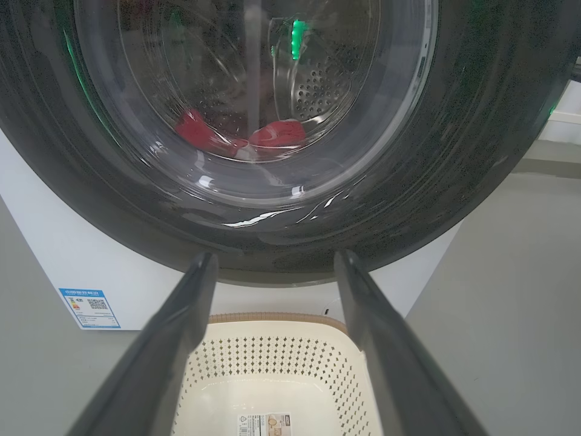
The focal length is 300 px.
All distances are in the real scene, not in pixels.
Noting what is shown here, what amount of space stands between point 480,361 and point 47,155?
2.267 feet

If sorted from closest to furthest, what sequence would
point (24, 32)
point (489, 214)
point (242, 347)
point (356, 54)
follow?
point (24, 32) < point (356, 54) < point (242, 347) < point (489, 214)

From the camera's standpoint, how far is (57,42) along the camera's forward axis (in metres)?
0.218

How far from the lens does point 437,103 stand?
0.261 meters

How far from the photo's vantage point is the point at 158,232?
1.015 feet

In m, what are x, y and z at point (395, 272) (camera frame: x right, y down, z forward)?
(0.154, 0.080, 0.440)

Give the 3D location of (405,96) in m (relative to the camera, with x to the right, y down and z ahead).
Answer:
(0.111, -0.117, 0.286)

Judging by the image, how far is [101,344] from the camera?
0.484m

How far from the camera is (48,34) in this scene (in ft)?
0.694

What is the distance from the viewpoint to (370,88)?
0.998 feet

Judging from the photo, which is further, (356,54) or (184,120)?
(184,120)

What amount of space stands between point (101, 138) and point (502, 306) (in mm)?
765

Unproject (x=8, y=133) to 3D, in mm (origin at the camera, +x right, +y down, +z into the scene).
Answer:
(-246, -74, 236)

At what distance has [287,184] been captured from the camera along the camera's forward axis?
349 millimetres

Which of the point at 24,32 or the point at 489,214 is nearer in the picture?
the point at 24,32

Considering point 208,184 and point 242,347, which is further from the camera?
point 242,347

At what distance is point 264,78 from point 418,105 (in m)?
0.174

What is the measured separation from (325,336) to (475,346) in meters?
0.319

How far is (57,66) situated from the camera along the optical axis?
225mm

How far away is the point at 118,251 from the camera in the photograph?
36.9 centimetres

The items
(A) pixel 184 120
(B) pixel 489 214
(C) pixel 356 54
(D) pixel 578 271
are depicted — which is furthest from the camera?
(B) pixel 489 214

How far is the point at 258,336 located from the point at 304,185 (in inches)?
9.29

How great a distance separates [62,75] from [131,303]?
13.01 inches
